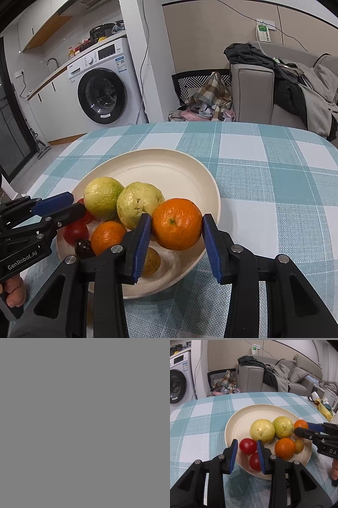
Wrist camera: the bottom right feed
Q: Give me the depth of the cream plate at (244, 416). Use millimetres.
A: Somewhere near 204 millimetres.
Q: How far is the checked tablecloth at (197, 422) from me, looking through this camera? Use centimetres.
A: 18.4 centimetres from the camera.
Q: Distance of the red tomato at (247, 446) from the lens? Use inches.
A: I'd say 4.8 inches.
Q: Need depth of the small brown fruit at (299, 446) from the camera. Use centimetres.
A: 13.6 centimetres or so.
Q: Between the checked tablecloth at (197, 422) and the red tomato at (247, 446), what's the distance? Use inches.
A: I get 6.5 inches.
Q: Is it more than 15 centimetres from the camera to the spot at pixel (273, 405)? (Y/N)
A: Y
